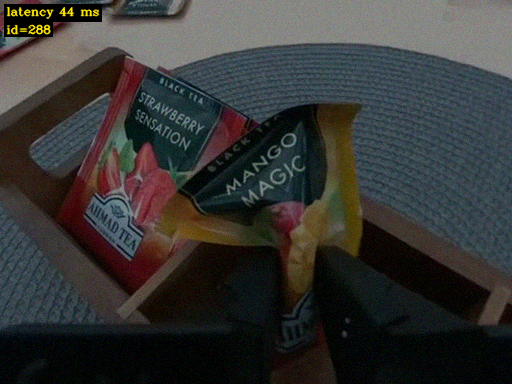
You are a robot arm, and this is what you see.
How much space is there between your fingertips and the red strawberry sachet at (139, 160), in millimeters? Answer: 64
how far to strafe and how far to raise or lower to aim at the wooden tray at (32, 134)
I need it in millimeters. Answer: 94 to the left / 32 up
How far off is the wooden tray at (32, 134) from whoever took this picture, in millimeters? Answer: 124
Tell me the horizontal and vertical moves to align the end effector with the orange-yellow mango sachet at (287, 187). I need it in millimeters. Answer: 4 to the left / 26 up
